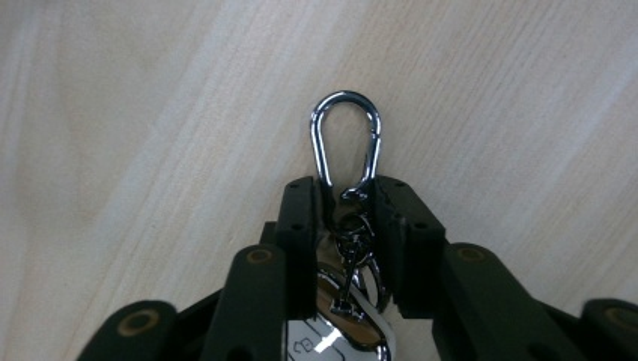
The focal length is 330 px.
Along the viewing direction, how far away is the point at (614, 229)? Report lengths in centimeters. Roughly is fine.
Approximately 11 cm
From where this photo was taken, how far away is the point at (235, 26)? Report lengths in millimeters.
Approximately 99 mm
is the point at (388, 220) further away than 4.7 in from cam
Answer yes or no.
No
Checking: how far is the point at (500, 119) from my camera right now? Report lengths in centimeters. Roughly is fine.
Approximately 10 cm
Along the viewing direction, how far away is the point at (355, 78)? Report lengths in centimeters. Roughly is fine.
Approximately 10 cm
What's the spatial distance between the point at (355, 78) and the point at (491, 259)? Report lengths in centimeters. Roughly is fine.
Approximately 6 cm
